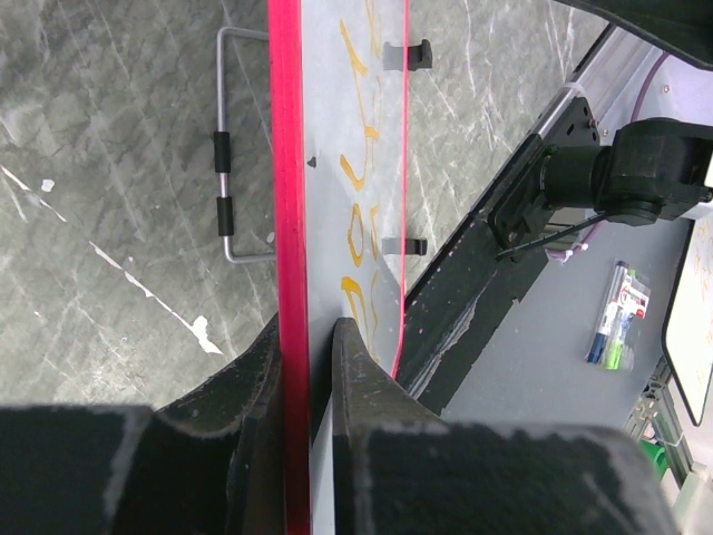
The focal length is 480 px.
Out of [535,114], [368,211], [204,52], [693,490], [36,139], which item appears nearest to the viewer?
[368,211]

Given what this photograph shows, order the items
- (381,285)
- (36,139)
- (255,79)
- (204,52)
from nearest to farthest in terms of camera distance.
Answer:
(381,285) → (36,139) → (204,52) → (255,79)

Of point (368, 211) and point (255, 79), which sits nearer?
point (368, 211)

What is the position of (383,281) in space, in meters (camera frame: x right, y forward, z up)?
(0.013, 0.235, -0.007)

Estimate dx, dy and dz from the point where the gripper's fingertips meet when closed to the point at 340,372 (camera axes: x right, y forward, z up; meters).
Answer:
(0.009, -0.051, -0.003)

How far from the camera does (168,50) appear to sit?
0.29 metres

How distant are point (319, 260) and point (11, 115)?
0.756 ft

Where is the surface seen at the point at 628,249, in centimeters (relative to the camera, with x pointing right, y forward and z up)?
(37.2, 67.1, 2.5)

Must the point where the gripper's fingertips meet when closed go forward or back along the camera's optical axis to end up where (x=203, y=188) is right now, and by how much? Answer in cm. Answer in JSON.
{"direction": "forward", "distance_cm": 16.3}

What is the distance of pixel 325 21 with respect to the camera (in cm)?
11.8

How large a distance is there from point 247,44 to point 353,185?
0.21m

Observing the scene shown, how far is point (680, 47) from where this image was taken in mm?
194

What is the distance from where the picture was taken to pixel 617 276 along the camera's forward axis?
656 mm

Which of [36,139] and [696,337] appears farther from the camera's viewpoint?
[696,337]

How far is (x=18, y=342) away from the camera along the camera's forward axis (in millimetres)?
261

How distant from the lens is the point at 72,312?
0.28 meters

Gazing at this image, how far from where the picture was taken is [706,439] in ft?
3.03

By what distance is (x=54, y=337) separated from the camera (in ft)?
0.89

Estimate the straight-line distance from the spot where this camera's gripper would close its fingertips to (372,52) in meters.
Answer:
0.12

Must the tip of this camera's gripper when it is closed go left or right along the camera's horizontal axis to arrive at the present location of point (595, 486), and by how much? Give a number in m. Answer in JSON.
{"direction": "right", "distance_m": 0.028}

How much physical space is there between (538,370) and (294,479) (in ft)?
1.75

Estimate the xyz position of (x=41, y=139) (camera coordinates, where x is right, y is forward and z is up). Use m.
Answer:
(-0.172, 0.254, 0.070)

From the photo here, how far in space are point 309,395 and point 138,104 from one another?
0.25 m

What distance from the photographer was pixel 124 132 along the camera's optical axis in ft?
0.91

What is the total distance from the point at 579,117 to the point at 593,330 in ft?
0.91

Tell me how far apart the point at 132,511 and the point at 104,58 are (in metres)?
0.30

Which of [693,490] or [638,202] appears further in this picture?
[693,490]
